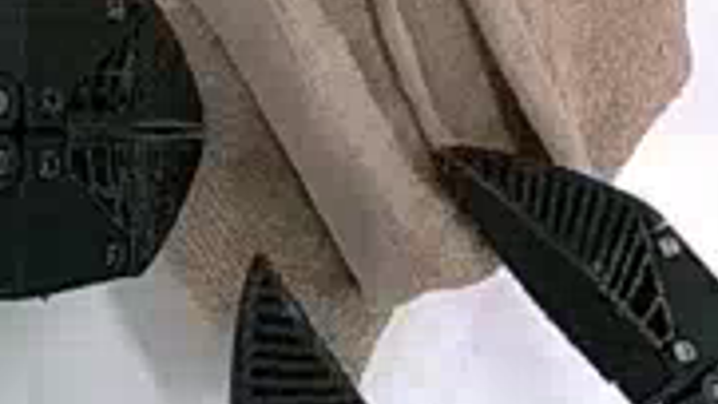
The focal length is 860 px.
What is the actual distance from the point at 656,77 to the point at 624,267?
110 mm

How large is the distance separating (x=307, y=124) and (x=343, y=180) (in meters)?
0.017

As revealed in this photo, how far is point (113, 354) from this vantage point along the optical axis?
22.9 cm

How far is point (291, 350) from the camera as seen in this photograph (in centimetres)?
19.4

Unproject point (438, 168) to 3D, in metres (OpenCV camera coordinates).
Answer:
(0.022, -0.009, 0.234)

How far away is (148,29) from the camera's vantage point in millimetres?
191

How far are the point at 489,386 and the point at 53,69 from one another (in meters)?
0.251

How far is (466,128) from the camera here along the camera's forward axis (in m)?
0.240

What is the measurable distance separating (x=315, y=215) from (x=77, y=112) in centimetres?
7.0

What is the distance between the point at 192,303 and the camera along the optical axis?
241 millimetres

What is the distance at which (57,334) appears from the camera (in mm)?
216

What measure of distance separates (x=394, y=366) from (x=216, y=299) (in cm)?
10.1

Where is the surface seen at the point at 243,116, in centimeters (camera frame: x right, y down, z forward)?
(-2.7, -2.1, 21.6)

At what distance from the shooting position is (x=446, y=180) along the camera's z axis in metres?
0.234

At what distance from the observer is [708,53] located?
0.469 meters

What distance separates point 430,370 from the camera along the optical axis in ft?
1.099

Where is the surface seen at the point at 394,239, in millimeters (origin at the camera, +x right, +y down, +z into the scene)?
(10, 9, 227)
